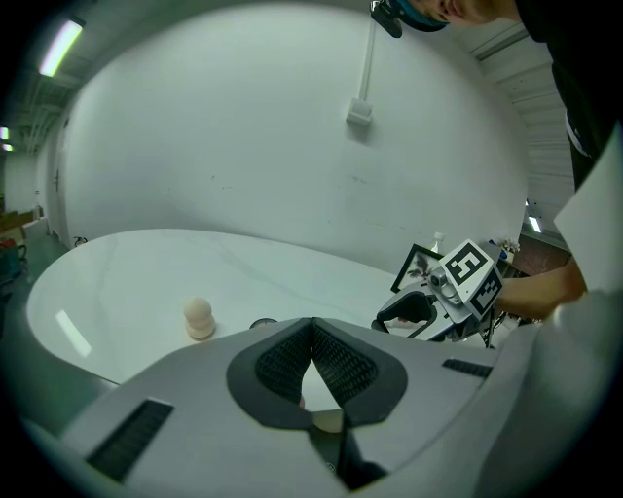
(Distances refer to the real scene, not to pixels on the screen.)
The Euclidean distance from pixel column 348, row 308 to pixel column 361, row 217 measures 41.8 cm.
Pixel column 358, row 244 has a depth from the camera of 63.1 cm.
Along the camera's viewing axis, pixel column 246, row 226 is 58.3 cm out.
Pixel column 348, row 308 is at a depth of 29.4 cm.
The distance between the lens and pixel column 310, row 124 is 47.8 cm.
